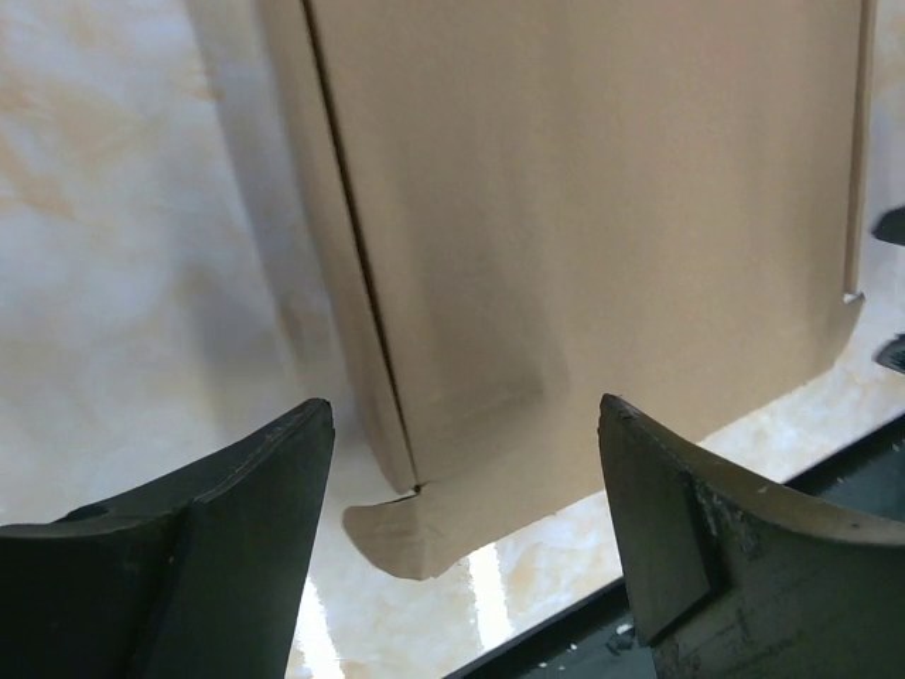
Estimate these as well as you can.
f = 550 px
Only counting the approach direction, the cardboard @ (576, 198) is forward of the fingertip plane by 6.1 cm.
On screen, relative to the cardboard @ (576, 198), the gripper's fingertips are lower.
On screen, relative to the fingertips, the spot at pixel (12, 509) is lower.
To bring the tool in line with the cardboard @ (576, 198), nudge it right.
